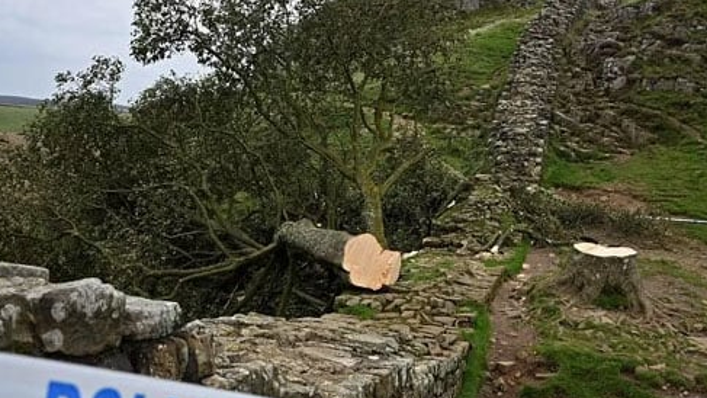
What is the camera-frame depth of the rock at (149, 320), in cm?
486.5
